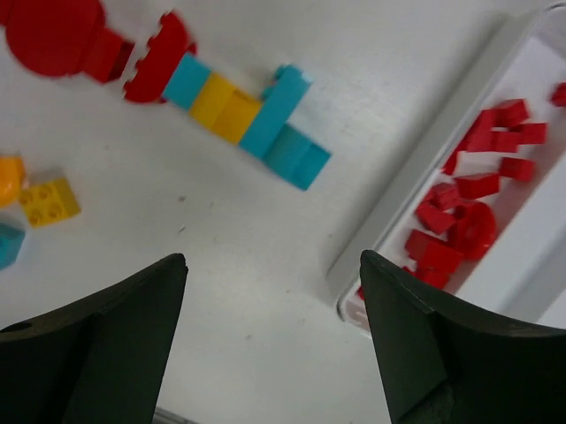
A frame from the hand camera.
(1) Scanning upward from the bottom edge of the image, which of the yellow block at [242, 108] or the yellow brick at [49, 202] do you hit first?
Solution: the yellow brick
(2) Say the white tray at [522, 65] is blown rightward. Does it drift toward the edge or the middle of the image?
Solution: the edge
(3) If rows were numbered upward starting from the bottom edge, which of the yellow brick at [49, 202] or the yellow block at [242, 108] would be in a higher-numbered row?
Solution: the yellow block
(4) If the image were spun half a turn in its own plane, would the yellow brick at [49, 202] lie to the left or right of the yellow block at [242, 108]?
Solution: right
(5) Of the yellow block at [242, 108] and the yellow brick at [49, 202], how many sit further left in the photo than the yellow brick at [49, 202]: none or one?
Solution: none
